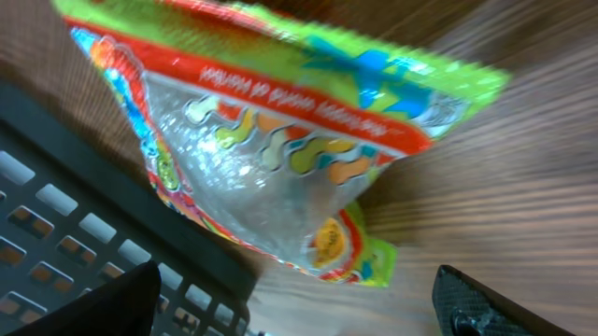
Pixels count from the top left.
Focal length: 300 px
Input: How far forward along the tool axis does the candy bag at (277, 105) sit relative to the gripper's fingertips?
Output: The candy bag lies ahead of the gripper tips, along the gripper axis, by 0.7 centimetres.
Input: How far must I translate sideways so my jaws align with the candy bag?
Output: For the fingers to line up with the candy bag, the hand should shift 0.5 centimetres to the left.
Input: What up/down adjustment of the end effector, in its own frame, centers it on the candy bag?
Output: In the eye-in-hand camera, the up/down gap between the gripper's aim and the candy bag is 5.3 centimetres up.
